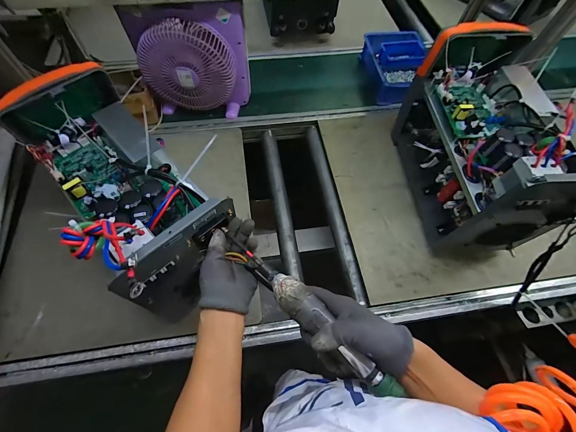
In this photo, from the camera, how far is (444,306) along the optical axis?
0.691 m

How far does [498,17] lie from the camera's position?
4.162ft

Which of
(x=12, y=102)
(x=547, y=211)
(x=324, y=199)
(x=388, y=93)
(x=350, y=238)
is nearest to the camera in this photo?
(x=12, y=102)

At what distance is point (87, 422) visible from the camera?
1.088 metres

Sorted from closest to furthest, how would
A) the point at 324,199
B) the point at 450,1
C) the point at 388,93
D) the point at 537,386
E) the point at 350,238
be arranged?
the point at 537,386, the point at 350,238, the point at 324,199, the point at 388,93, the point at 450,1

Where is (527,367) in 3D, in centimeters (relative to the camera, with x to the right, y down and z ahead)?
(82.0, 52.0, 101.1)

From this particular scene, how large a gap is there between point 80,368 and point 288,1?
1322 millimetres

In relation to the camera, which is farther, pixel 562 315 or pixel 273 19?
pixel 273 19

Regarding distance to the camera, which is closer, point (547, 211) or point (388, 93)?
point (547, 211)

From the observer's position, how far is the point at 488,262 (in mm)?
743

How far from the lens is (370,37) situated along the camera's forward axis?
3.389 feet

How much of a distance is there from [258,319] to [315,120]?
2.154 ft

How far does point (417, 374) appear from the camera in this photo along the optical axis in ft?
1.074

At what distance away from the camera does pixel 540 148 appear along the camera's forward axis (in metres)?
0.495

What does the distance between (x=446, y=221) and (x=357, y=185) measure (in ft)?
0.791

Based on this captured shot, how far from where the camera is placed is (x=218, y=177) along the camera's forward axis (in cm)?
79.5

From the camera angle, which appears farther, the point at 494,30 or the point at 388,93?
the point at 388,93

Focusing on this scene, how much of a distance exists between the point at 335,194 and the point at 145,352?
60.8cm

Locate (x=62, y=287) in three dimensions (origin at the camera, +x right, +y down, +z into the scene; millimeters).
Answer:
(-523, 166, 644)

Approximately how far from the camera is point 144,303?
1.445 feet

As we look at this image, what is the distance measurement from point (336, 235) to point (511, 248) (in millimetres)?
421

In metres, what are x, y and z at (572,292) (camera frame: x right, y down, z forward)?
(0.730, 0.197, 0.757)

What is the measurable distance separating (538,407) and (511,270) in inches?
21.70
